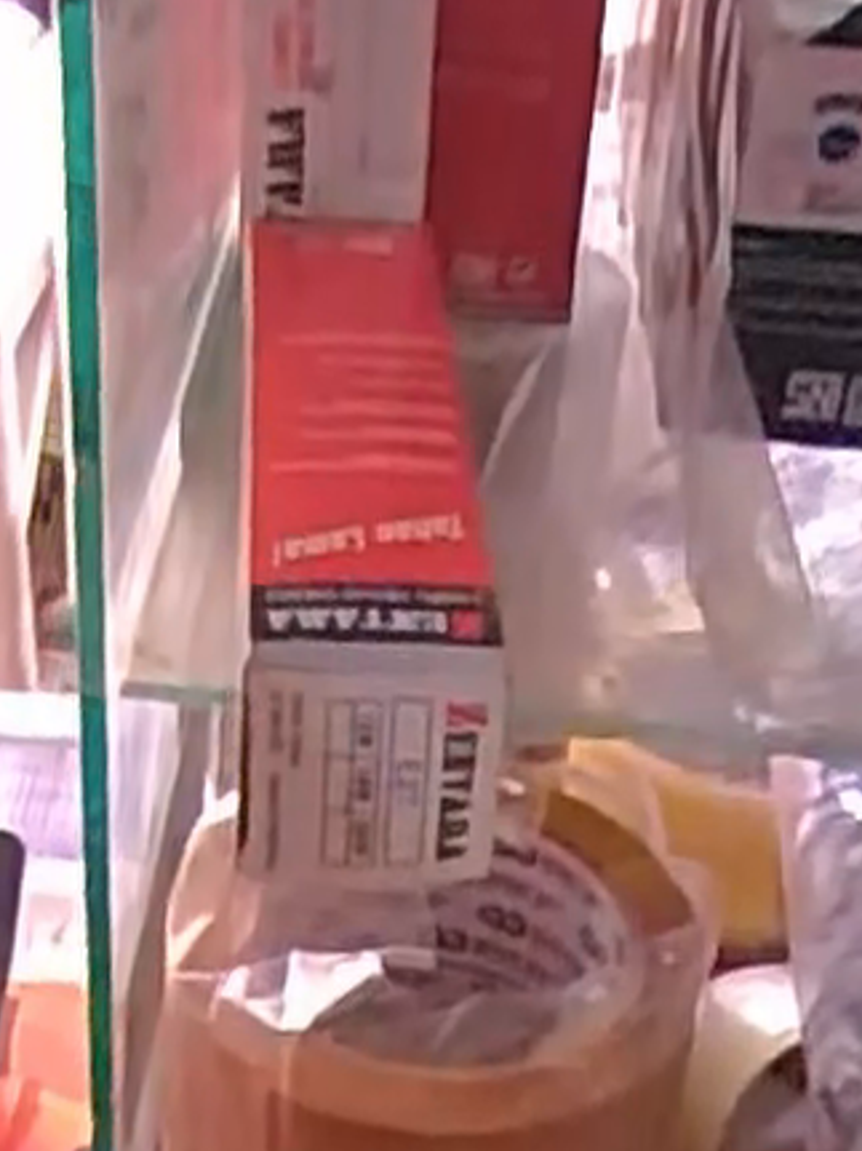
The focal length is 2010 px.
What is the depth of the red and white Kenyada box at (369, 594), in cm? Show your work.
Opposite edges: (382, 226), (369, 887)
Real size ≈ 12.1 cm
Size in the image = √((382 − 369)² + (887 − 226)²) = 661 px
Depth = focal length × real size / size in the image = 2010 × 12.1 / 661 = 36.8 cm
